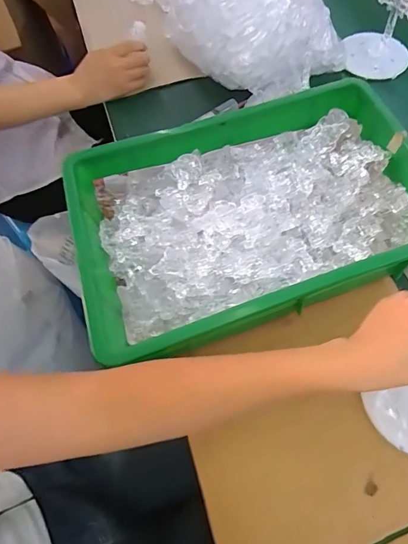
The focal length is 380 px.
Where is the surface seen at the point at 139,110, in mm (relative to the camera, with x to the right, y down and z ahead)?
(-110, -296, 693)

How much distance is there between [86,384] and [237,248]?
0.211m

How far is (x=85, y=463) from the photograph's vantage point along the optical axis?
19.33 inches

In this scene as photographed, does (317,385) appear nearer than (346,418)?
Yes

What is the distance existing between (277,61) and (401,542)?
598 millimetres

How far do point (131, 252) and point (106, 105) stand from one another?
0.368 m

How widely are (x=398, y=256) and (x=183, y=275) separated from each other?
0.760ft

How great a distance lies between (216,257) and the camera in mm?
434

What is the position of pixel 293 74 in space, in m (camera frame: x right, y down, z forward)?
(0.151, -0.329, 0.596)

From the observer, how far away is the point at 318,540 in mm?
351

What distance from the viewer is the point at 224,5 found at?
1.787 feet

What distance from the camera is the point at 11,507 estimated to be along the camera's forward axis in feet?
1.452

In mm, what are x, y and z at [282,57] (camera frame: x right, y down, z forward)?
(121, -325, 542)

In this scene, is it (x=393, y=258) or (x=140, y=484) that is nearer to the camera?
(x=393, y=258)

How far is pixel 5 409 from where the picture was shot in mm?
289

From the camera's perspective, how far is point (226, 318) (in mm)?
374

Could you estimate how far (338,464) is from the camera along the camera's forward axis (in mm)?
377

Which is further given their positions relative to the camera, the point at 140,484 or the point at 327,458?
the point at 140,484

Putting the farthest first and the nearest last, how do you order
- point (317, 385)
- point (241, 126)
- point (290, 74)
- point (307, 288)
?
point (290, 74)
point (241, 126)
point (307, 288)
point (317, 385)

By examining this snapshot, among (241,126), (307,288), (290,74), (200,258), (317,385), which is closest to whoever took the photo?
(317,385)

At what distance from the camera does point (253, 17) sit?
20.04 inches

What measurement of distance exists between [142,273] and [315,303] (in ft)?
0.675

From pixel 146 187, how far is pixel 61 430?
315 mm
